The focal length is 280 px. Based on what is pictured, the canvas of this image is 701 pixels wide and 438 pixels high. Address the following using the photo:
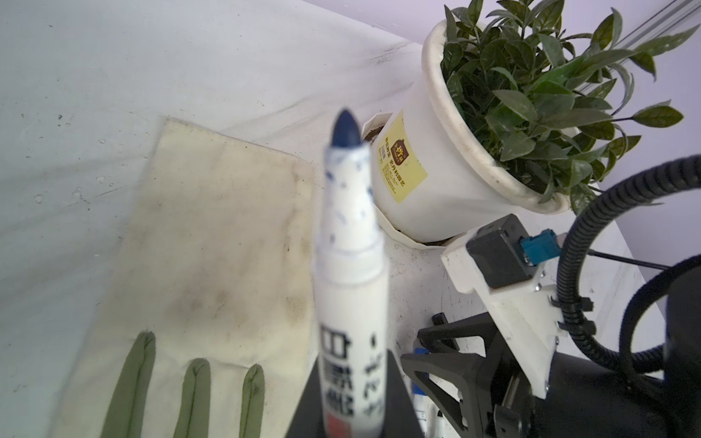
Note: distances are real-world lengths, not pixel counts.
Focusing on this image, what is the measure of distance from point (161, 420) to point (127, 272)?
0.086 metres

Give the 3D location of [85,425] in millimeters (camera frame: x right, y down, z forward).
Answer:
(-142, 104, 160)

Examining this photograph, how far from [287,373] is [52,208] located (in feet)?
0.611

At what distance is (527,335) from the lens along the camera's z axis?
0.540ft

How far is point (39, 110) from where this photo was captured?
0.205m

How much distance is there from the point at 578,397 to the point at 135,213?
0.297 m

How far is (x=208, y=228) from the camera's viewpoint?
0.715ft

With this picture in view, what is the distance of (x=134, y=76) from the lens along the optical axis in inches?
9.55

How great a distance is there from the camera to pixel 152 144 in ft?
0.752

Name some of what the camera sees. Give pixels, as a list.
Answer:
- white pen (352, 264)

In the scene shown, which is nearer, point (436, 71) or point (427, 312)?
point (436, 71)

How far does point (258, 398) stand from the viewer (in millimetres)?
188

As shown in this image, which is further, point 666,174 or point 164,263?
point 164,263

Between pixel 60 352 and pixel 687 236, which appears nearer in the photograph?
pixel 60 352

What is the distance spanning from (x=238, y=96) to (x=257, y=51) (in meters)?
0.067

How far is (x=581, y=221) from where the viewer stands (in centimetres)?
12.1

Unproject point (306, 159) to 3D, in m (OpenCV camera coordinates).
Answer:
(-0.044, -0.057, 0.286)

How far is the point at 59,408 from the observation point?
0.528 feet
